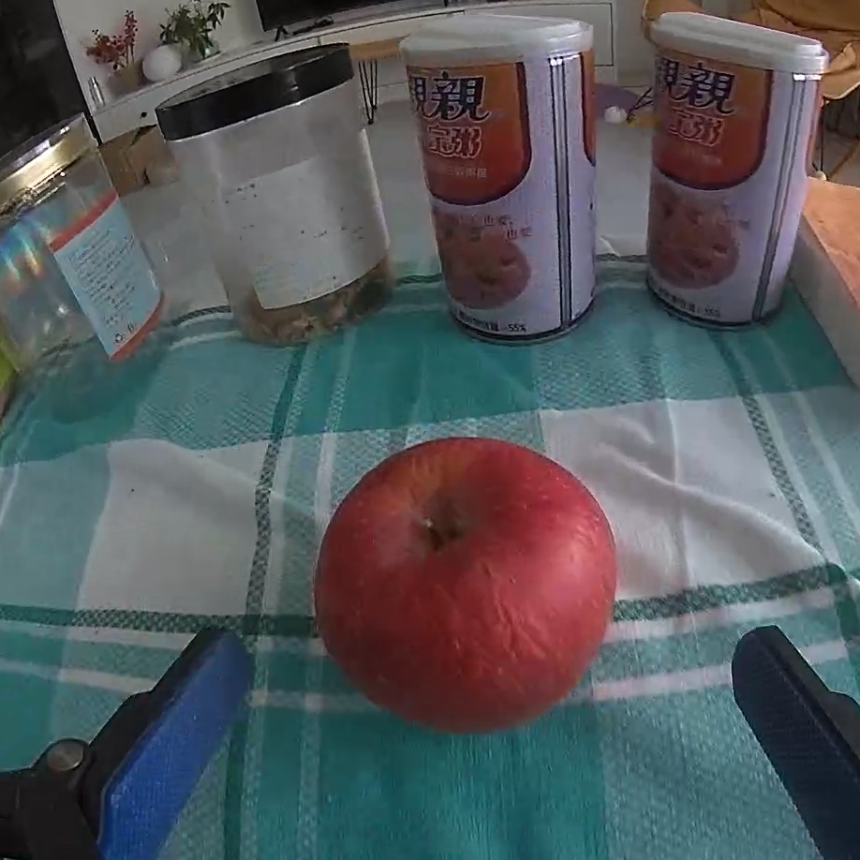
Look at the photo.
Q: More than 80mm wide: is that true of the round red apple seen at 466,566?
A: no
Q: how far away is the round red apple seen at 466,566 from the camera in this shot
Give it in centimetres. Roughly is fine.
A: 10cm
